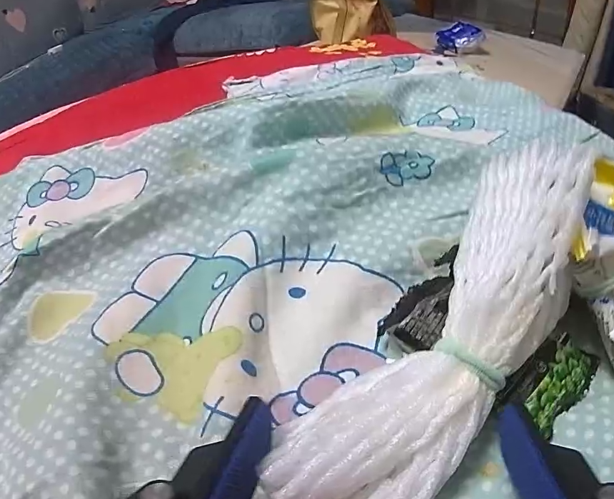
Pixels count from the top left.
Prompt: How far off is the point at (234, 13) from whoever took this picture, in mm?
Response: 1584 mm

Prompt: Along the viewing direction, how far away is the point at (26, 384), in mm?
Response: 141 mm

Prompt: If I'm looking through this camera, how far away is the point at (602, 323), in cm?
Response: 12.6 cm

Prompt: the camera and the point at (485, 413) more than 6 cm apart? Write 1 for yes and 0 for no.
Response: 1

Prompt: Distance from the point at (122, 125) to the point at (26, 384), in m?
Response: 0.281 m

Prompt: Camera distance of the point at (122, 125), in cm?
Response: 36.4 cm

